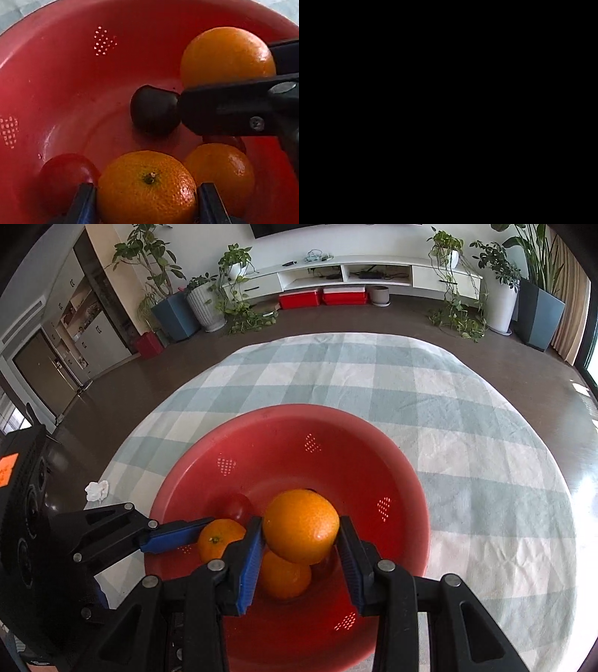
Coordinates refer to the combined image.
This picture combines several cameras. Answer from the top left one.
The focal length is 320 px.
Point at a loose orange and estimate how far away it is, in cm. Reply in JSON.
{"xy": [220, 171], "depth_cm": 13.5}
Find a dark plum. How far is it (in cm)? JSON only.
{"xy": [154, 108], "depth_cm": 17.1}
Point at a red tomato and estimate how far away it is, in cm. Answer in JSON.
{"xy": [66, 179], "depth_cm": 13.8}
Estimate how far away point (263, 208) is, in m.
0.15
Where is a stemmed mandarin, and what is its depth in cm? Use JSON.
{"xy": [149, 196], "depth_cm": 10.3}
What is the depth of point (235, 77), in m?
0.12
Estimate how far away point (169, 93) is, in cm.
17.5
